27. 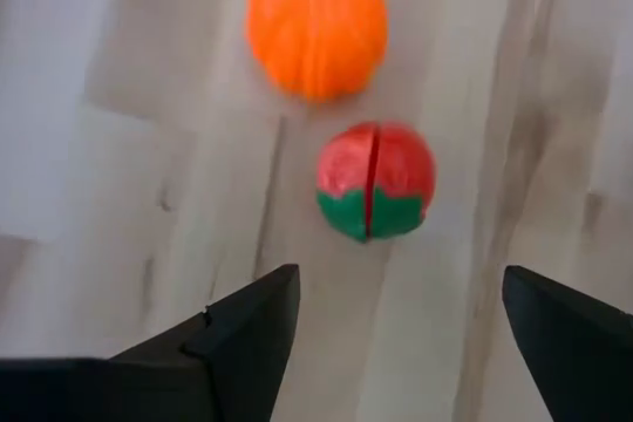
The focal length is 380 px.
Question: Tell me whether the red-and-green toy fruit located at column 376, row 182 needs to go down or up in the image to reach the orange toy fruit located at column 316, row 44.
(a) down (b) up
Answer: b

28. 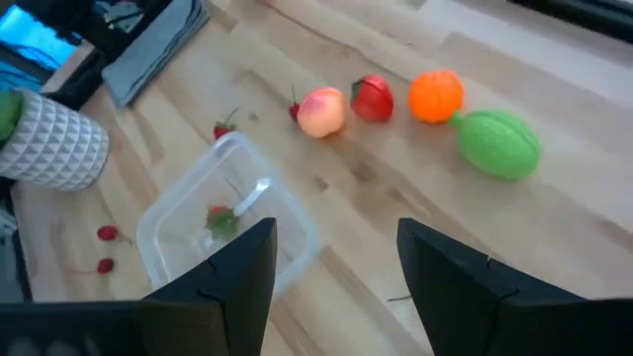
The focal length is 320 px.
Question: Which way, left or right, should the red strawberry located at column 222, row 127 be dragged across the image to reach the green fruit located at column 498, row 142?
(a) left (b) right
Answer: b

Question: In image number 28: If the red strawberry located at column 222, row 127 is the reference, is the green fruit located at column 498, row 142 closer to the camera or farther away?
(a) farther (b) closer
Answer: b

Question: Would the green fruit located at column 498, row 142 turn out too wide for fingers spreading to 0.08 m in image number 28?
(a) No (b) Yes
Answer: a

